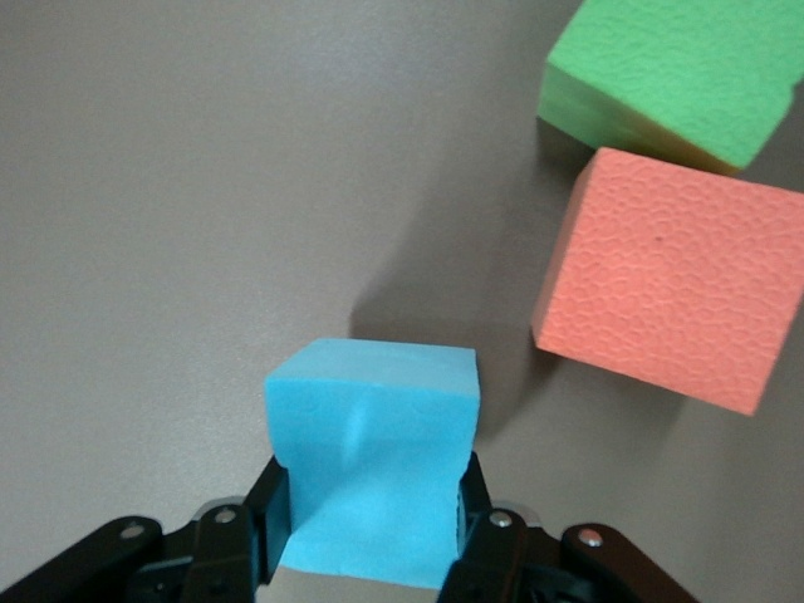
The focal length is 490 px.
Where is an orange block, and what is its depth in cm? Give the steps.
Position in the image: (673, 283)
Opposite edges: (643, 380), (709, 174)
Span in the image = sqrt((709 - 643)^2 + (380 - 174)^2) = 216 px
Physical span: about 6.0 cm
Distance = focal length * physical span / span in the image = 490 * 6.0 / 216 = 13.6 cm
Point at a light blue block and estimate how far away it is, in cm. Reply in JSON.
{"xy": [372, 420], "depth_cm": 13.4}
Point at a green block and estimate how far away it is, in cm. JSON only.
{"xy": [685, 82], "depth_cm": 12.9}
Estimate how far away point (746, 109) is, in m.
0.130
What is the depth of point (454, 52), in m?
0.186
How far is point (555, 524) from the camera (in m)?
0.215
